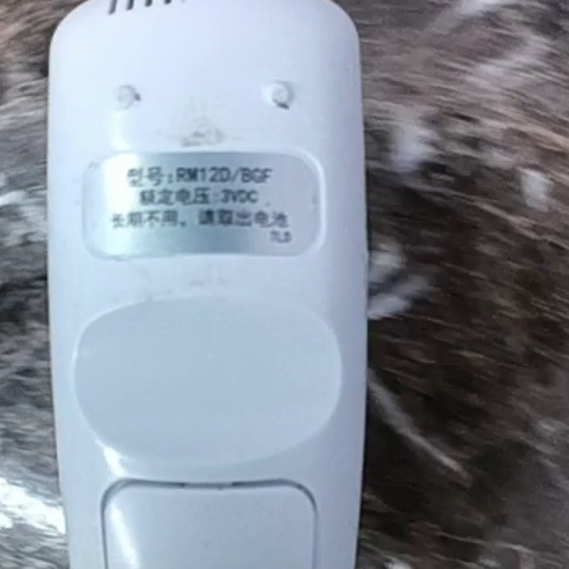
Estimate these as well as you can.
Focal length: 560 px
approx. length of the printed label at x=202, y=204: 28 millimetres.
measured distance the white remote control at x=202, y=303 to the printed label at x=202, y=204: 12 millimetres.
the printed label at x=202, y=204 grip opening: 12 millimetres.
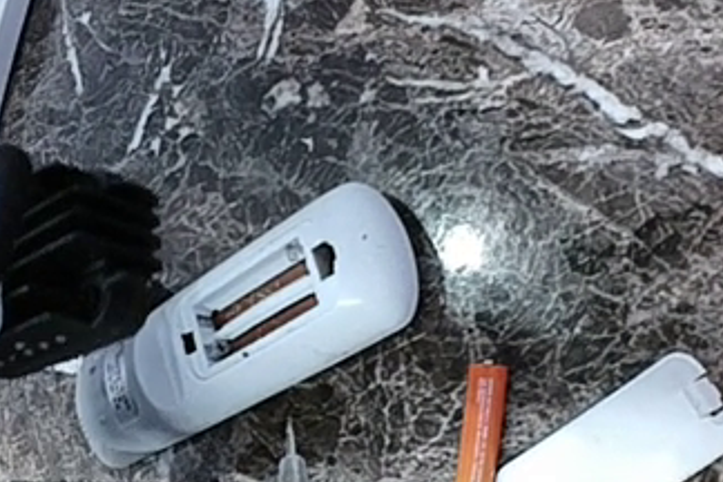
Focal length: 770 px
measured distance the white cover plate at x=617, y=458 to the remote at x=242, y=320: 115 millimetres.
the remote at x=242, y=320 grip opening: 43 millimetres.
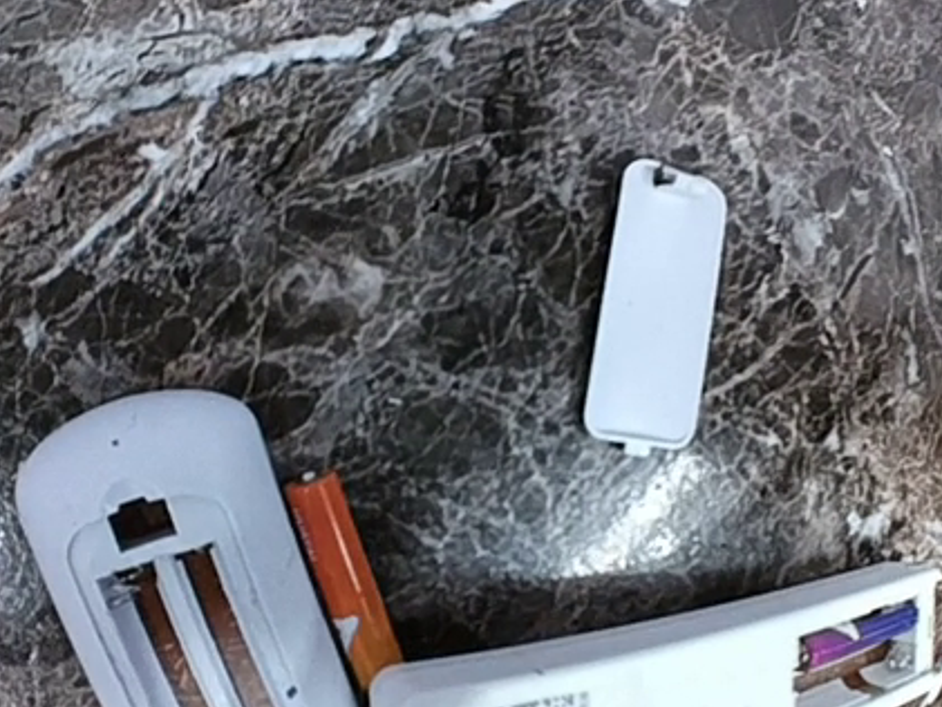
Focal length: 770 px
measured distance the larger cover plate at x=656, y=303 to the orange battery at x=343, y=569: 83 millimetres.
